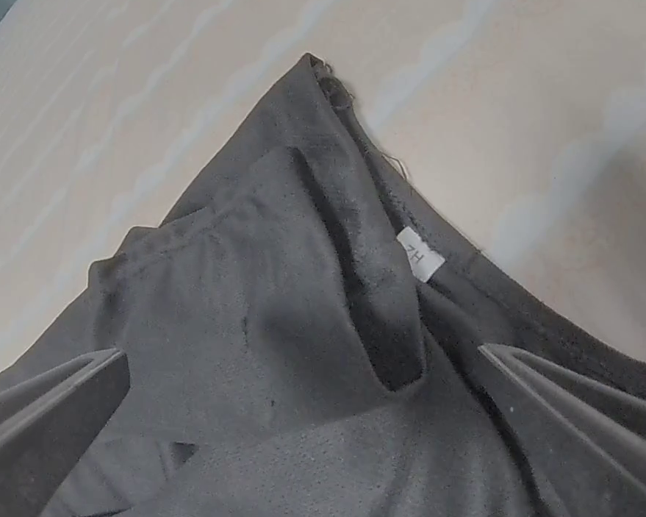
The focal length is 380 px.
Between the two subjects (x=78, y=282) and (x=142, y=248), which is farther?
(x=78, y=282)

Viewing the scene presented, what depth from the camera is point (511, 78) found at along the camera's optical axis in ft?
0.426

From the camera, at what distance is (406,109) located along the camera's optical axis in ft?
0.491

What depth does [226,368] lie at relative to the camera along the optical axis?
0.459 feet

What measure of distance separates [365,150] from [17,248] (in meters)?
0.339

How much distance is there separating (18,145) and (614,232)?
53.1 cm

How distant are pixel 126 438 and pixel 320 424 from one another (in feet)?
0.399

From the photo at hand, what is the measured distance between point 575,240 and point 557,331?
3.0 centimetres

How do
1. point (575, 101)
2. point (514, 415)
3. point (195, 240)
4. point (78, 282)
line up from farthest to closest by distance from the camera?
point (78, 282) > point (195, 240) > point (575, 101) > point (514, 415)

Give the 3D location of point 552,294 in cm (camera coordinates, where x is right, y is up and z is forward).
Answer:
(7.5, -1.5, 11.8)

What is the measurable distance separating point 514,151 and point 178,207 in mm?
159

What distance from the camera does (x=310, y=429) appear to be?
133mm

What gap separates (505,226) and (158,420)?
0.160 metres

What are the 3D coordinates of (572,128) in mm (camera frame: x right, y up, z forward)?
(91, 42, 119)

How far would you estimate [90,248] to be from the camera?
0.235 m

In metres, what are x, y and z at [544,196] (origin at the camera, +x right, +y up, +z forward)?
(0.078, 0.018, 0.122)

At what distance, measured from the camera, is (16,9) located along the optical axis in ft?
2.292

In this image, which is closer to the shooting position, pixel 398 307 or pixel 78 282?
pixel 398 307

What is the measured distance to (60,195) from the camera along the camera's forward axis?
27.1cm

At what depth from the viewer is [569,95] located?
11.9 centimetres

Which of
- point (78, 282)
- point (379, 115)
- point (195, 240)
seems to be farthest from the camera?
point (78, 282)

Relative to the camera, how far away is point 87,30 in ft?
1.098

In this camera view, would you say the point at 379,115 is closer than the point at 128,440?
Yes
